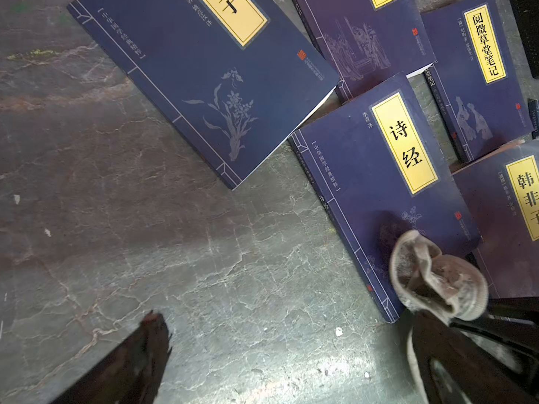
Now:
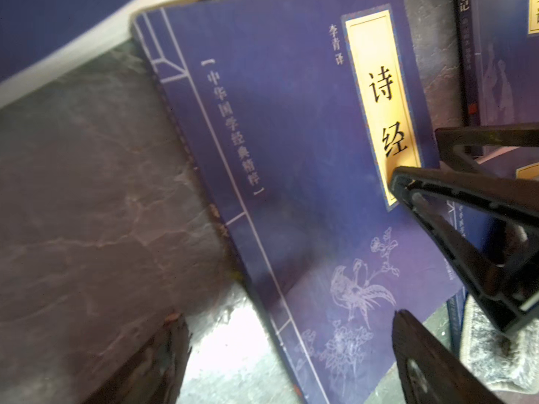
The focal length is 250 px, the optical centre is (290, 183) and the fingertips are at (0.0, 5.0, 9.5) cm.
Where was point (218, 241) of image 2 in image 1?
[324, 213]
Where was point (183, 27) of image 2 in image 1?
[305, 133]
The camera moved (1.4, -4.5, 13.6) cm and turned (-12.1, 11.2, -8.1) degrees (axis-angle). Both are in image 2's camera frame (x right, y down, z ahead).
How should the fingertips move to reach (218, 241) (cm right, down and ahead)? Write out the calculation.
Match in image 1: (324, 213)
Lens distortion: small
Without the rotation = (324, 213) rotated by (12.1, -11.2, 8.1) degrees = (274, 161)
Shift in y = 161 - 241 = -80 px
Pixels from centre = 161 - 183 = -22 px
Depth = (focal length · move down - pixels from centre · move ahead) / shift = (250 · (-4.5) - (-22) · 13.6) / (-80) = (-1125 - (-299.2)) / (-80) = -825.8 / (-80) = 10.3 cm
Right of the camera ≈ -3.0 cm
Down from the camera ≈ 2.2 cm
From the fingertips = (right, down, depth) - fingertips = (-3.0, 2.2, 10.3) - (0.0, 5.0, 9.5) = (-3.0, -2.8, 0.8) cm
Between the fingers? no
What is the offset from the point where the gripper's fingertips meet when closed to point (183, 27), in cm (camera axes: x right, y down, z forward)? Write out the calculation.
Match in image 1: (305, 133)
Lens distortion: small
Without the rotation = (305, 133) rotated by (12.1, -11.2, 8.1) degrees = (267, 74)
Shift in x = 267 - 183 = 84 px
Pixels from centre = 267 - 290 = -23 px
Depth = (focal length · move right - pixels from centre · move ahead) / shift = (250 · 1.4 - (-23) · 13.6) / 84 = (350 - (-312.8)) / 84 = 662.8 / 84 = 7.9 cm
Right of the camera ≈ -3.4 cm
Down from the camera ≈ -4.6 cm
From the fingertips = (right, down, depth) - fingertips = (-3.4, -4.6, 7.9) - (0.0, 5.0, 9.5) = (-3.4, -9.6, -1.6) cm
Between the fingers? no
